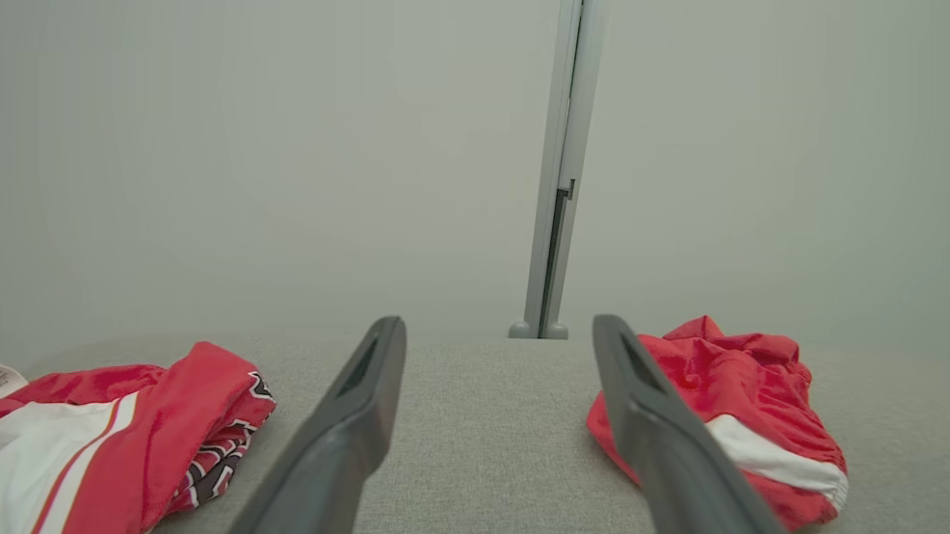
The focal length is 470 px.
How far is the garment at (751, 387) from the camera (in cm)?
32.2
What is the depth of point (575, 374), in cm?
44.8
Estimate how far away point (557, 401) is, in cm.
39.6
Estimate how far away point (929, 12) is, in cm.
73.8
